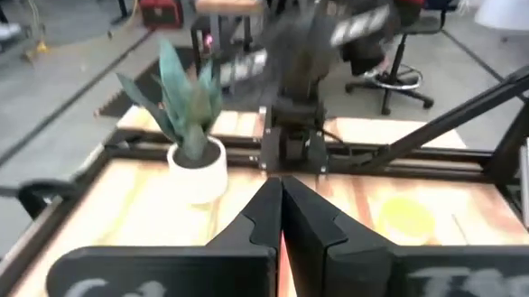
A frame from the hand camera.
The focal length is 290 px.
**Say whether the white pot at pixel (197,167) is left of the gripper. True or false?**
true

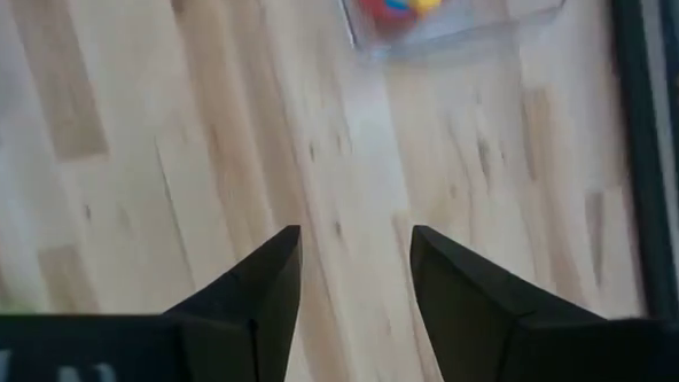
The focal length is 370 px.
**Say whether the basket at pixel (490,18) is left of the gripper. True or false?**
false

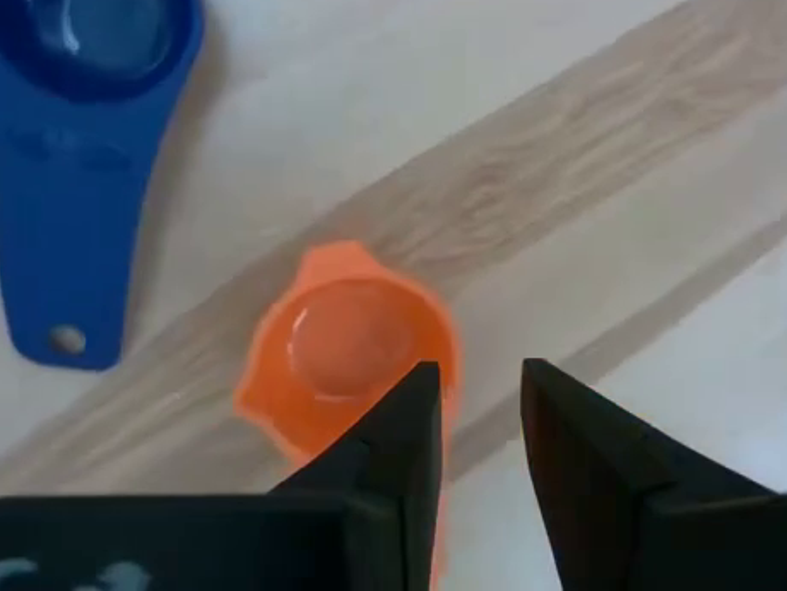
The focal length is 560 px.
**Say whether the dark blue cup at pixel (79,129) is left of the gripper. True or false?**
true

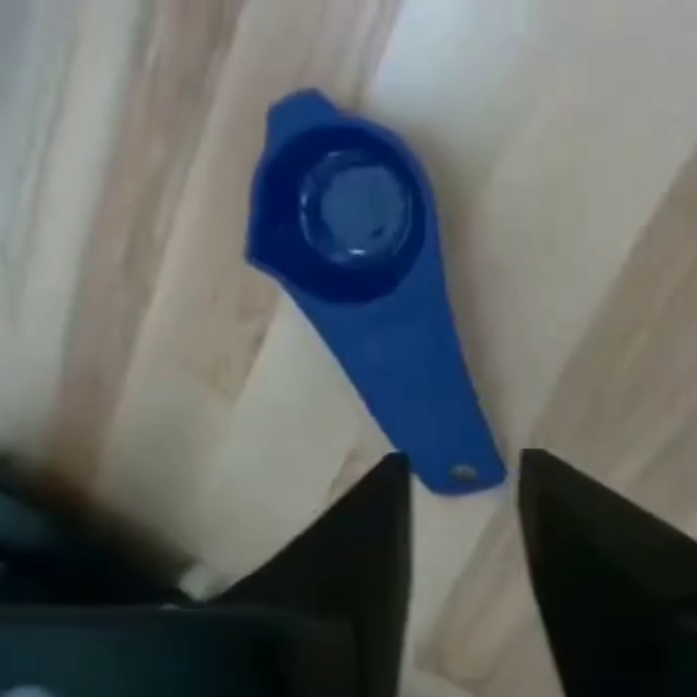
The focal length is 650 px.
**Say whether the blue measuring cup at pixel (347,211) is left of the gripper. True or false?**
true

